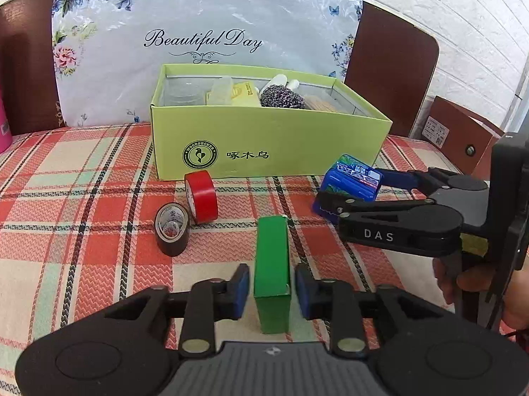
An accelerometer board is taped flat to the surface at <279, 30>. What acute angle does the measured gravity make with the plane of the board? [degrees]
about 4 degrees

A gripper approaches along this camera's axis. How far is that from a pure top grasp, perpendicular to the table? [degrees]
about 48 degrees

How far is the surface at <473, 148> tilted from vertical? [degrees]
about 1 degree

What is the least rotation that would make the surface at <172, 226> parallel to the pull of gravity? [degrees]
about 86 degrees

